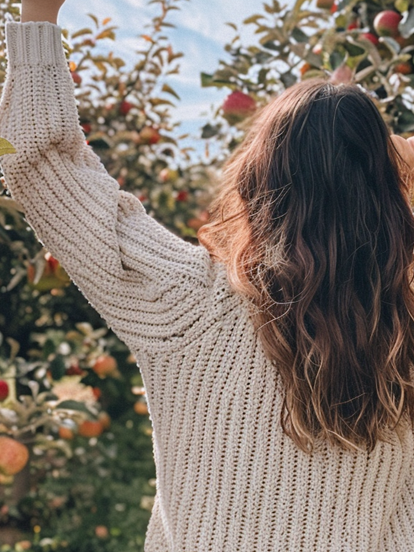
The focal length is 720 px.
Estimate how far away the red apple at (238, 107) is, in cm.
239.6
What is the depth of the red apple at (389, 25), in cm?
213.1
